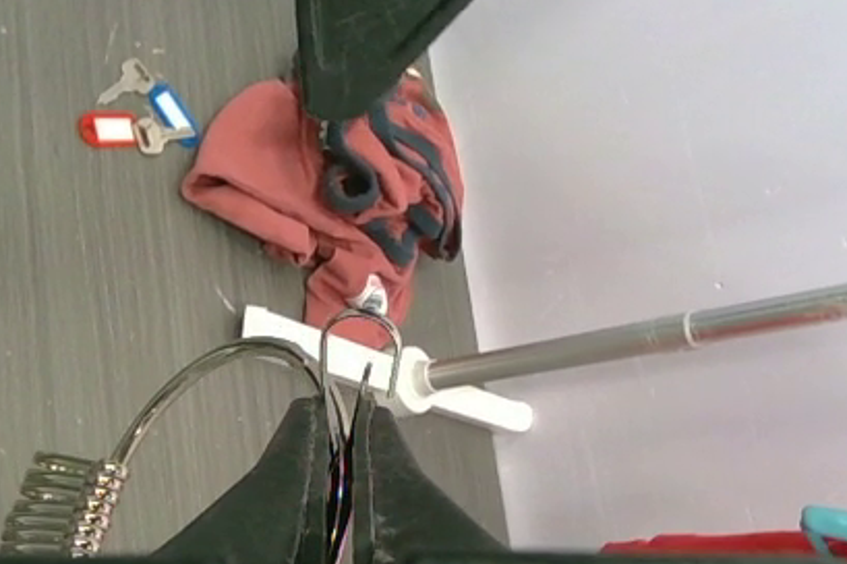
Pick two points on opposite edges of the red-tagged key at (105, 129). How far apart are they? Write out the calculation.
Physical span ≈ 3.8 cm
Edges: (79, 129), (135, 129)
Span in pixels = 135 − 79 = 56 px
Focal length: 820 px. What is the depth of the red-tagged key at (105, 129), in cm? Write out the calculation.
Distance = focal length × physical span ÷ span in pixels = 820 × 3.8 ÷ 56 = 55.6 cm
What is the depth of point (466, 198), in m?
0.874
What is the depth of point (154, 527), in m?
0.488
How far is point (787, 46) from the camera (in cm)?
67.8
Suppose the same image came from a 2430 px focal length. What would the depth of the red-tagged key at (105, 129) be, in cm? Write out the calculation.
Distance = focal length × physical span ÷ span in pixels = 2430 × 3.8 ÷ 56 = 164.9 cm
